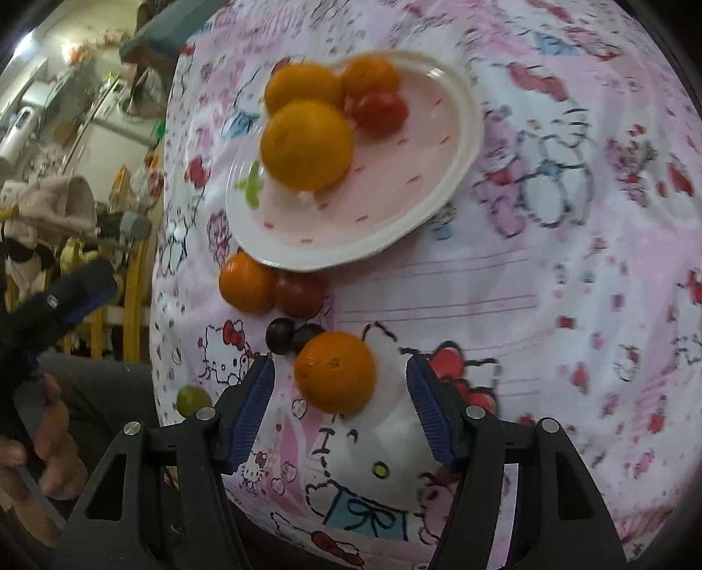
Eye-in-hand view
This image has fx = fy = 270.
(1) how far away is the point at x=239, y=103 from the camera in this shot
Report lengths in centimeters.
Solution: About 24.4 centimetres.
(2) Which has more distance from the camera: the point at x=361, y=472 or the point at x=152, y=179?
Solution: The point at x=152, y=179.
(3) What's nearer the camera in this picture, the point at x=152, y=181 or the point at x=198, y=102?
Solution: The point at x=198, y=102.
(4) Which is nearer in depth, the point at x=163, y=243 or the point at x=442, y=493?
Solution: The point at x=442, y=493.
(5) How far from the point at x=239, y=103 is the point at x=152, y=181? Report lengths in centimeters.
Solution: About 179.1 centimetres.
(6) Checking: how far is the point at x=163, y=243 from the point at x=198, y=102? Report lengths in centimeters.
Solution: About 22.8 centimetres.
